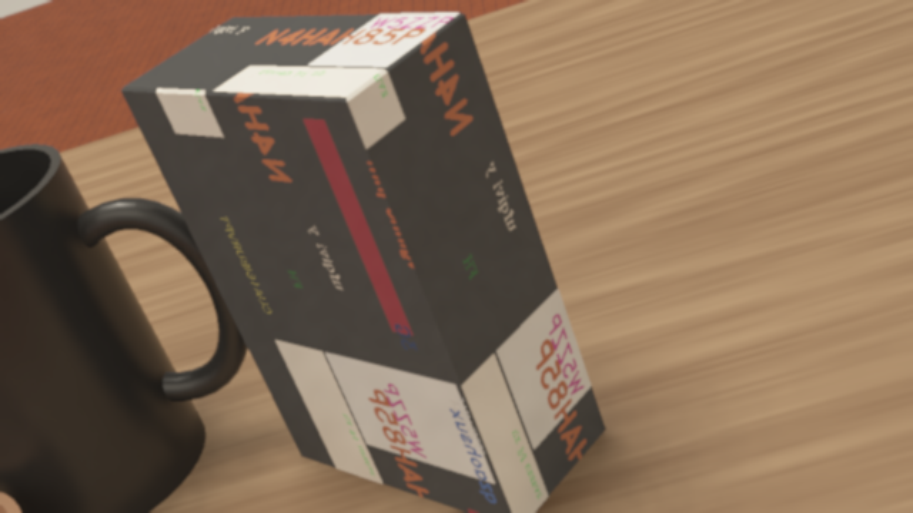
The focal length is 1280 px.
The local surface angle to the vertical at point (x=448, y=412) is 0°.
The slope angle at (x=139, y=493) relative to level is 90°.
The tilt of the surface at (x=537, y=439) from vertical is 0°.
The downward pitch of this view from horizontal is 28°.
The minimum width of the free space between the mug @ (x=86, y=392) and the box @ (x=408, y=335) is 1.2 cm.
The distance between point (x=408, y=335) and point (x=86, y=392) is 12.0 cm.
